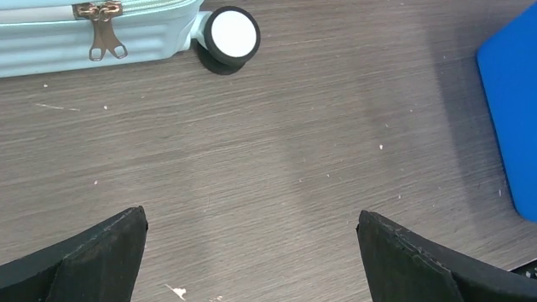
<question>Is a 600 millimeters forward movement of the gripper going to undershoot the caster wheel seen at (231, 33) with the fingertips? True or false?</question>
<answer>false</answer>
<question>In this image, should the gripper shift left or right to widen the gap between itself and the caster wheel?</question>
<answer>right</answer>
